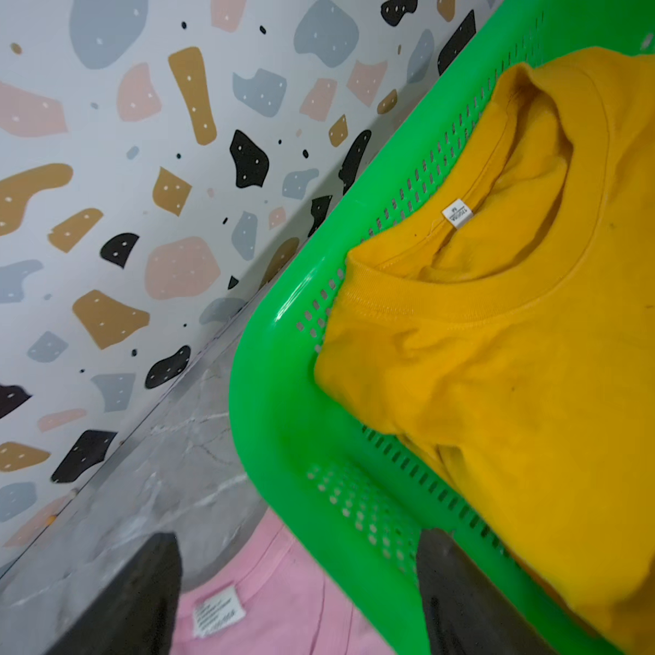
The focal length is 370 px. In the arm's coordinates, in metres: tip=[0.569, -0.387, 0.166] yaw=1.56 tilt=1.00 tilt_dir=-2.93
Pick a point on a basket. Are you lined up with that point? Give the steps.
Basket: pixel (277, 396)
Where the gripper would land if it went straight down: (349, 546)
Gap right in the image ≈ -0.037 m
Gap up in the image ≈ 0.066 m
Image right, in the arm's axes = (cos(yaw), sin(yaw)) = (cos(1.56), sin(1.56)) = (0.011, 1.000)
Image up, in the arm's axes = (-sin(yaw), cos(yaw)) = (-1.000, 0.011)
Move = gap right × image right + gap up × image up = -0.037 × (0.011, 1.000) + 0.066 × (-1.000, 0.011) = (-0.066, -0.036) m
Target = tip + move = (0.569, -0.387) + (-0.066, -0.036) = (0.503, -0.423) m
Distance to move = √((-0.066)² + (-0.036)²) = 0.075 m
Lined up (within 0.02 m)? 0.075 ≥ 0.02, so no
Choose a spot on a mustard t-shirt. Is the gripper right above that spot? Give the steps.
Mustard t-shirt: pixel (606, 369)
Where the gripper would land if it went straight down: (349, 546)
Gap right in the image ≈ 0.118 m
Gap up in the image ≈ 0.066 m
Image right, in the arm's axes = (cos(yaw), sin(yaw)) = (cos(1.56), sin(1.56)) = (0.011, 1.000)
Image up, in the arm's axes = (-sin(yaw), cos(yaw)) = (-1.000, 0.011)
Move = gap right × image right + gap up × image up = 0.118 × (0.011, 1.000) + 0.066 × (-1.000, 0.011) = (-0.065, 0.119) m
Target = tip + move = (0.569, -0.387) + (-0.065, 0.119) = (0.504, -0.268) m
Distance to move = √((-0.065)² + 0.119²) = 0.136 m
Lined up (within 0.02 m)? 0.136 ≥ 0.02, so no
